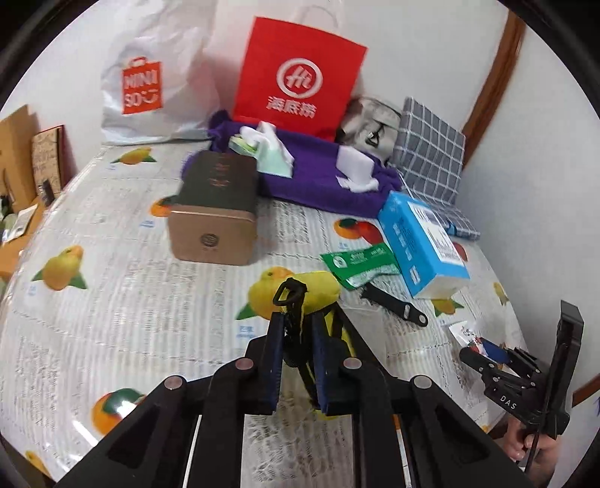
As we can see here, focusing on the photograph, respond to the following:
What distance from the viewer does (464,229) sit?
0.43 m

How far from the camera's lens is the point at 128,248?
0.654 ft

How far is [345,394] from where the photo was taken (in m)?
0.06

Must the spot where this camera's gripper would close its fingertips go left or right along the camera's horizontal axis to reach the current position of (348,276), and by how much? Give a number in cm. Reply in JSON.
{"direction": "right", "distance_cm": 5.8}

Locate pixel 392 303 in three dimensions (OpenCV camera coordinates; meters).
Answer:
(0.113, 0.049, 0.251)

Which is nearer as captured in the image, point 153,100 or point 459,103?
point 153,100

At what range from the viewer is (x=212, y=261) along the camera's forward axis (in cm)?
22.0

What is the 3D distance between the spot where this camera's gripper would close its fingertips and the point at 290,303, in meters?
0.01

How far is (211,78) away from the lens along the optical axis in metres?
0.31

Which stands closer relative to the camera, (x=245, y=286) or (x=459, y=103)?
(x=245, y=286)

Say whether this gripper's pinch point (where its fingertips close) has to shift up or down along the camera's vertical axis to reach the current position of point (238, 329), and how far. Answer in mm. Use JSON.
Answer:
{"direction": "down", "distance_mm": 23}

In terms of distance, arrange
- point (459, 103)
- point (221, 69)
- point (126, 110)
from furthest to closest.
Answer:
point (459, 103) > point (221, 69) > point (126, 110)

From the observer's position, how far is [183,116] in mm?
314

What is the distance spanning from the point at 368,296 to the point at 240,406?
0.21 m

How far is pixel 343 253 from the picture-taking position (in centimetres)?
27.8

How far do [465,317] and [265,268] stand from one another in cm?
30.6

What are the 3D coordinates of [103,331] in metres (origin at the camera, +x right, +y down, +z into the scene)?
(-0.166, 0.060, 0.140)

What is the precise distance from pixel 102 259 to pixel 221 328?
0.498 feet

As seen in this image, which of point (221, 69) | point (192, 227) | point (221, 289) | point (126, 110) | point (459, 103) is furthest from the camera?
point (459, 103)

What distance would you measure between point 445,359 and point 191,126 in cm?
53.8

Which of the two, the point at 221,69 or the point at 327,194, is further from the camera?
the point at 221,69

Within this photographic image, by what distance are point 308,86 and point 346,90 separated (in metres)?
0.08

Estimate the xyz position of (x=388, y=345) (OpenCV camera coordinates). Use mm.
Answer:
(96, 88, 216)

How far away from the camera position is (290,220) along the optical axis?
0.30 m

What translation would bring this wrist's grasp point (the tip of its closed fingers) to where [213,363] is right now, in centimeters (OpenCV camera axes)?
(-6.6, 4.6, 3.1)

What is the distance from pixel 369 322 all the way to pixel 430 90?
687mm

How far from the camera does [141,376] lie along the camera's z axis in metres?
0.13
